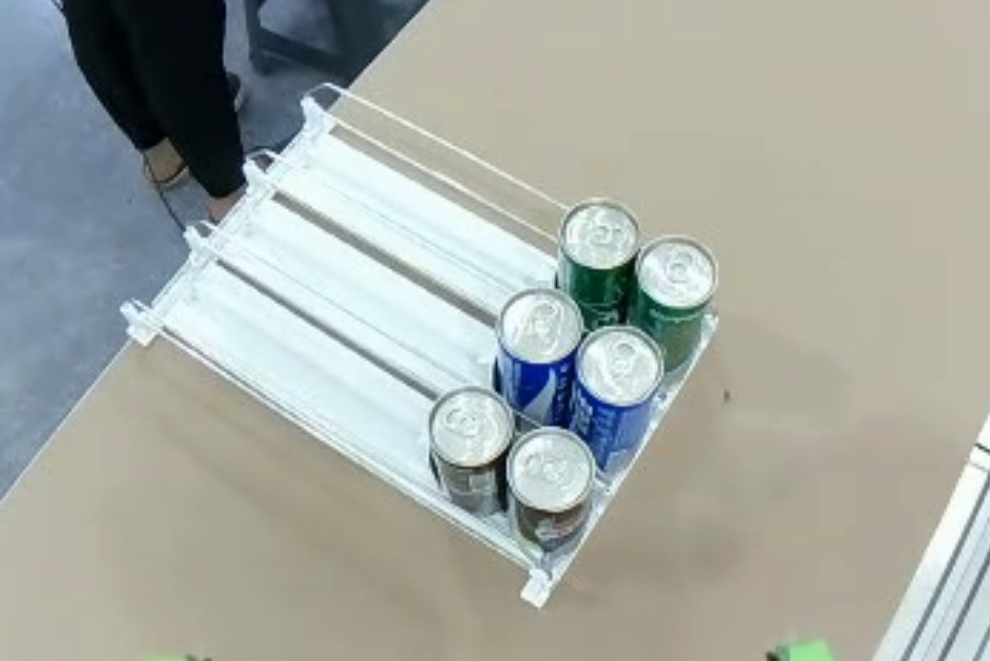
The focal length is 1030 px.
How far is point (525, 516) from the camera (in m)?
0.62
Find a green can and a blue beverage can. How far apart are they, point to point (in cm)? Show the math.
Green can: at (676, 270), depth ≈ 62.9 cm
Blue beverage can: at (536, 327), depth ≈ 61.6 cm
Gap across the image ≈ 9.4 cm
Depth gap = 62.9 - 61.6 = 1.3 cm
Total distance = √(gap across the image² + depth gap²) = √(9.4² + 1.3²) = 9.5 cm
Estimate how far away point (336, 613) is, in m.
0.69
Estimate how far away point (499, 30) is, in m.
0.89
